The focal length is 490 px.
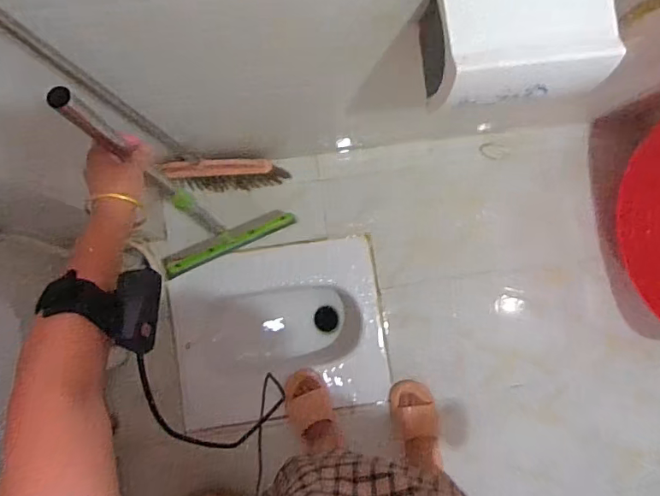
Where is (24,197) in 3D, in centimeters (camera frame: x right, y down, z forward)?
(-39.1, -6.5, 62.6)

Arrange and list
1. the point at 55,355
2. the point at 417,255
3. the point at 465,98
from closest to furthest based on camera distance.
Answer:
the point at 55,355 → the point at 465,98 → the point at 417,255

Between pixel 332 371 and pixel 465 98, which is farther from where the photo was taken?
pixel 332 371

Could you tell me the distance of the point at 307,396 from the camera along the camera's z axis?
45.51 inches

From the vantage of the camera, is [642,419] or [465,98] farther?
[642,419]

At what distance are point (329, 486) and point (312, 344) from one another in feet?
2.162

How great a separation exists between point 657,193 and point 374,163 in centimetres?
63.5

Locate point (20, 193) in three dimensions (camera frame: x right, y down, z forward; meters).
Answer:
(-0.392, -0.069, 0.622)

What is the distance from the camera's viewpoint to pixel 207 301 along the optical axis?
123.2 centimetres

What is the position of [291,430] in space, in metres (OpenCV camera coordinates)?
(-0.089, 0.417, 1.117)

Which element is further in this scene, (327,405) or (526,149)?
(526,149)

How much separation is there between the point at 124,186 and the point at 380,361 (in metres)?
0.836

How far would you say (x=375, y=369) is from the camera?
121.2cm

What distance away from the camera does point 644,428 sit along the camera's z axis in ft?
4.042

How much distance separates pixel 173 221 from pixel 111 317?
836mm

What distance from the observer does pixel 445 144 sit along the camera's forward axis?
4.097 ft

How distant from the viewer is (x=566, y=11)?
562 mm

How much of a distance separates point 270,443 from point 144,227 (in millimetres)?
564

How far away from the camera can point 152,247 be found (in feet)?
3.749

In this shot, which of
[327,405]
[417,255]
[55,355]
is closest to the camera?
[55,355]

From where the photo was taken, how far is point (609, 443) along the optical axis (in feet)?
4.063

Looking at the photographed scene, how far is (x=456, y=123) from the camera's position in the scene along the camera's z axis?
124.0cm

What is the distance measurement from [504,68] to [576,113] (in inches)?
30.77
